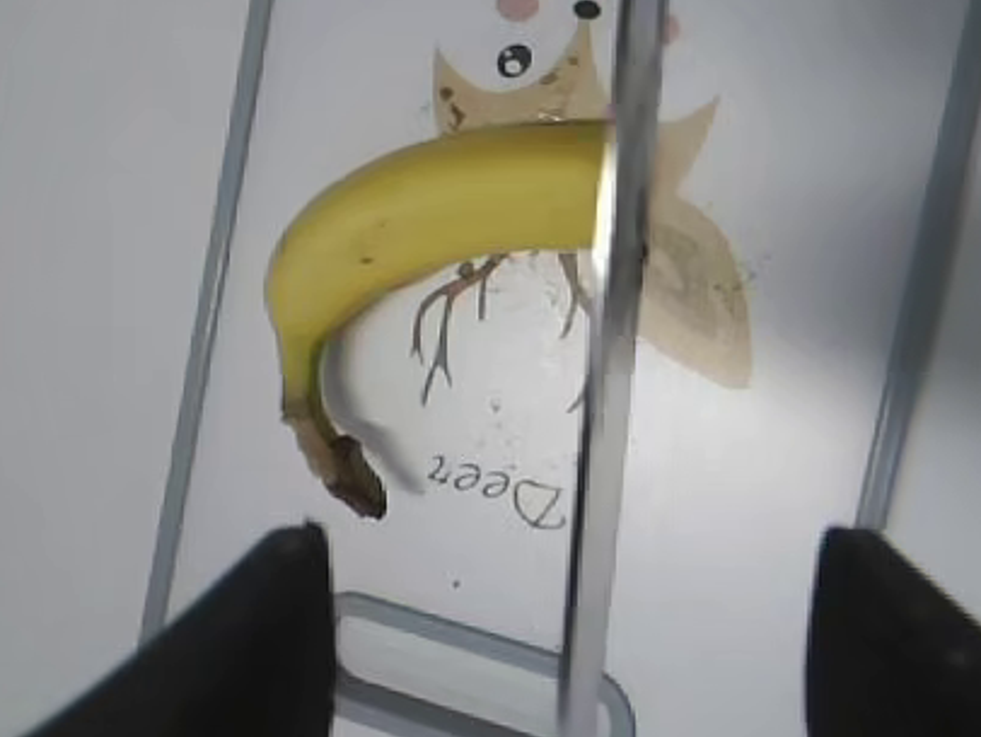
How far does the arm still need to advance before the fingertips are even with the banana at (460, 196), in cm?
21.7
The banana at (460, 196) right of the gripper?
nope
